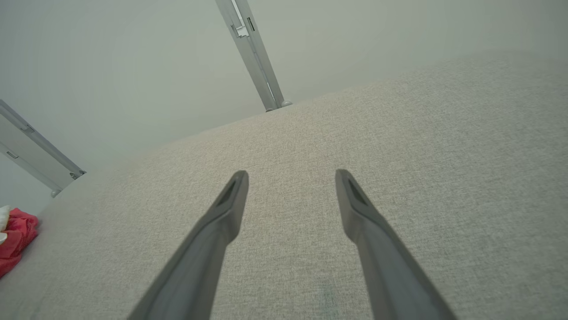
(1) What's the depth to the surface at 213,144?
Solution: approximately 39.4 cm
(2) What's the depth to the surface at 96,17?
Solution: approximately 56.1 cm
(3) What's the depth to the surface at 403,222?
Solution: approximately 17.8 cm
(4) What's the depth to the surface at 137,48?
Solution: approximately 61.3 cm
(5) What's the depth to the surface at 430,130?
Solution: approximately 23.9 cm
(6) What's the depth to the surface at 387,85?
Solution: approximately 34.1 cm
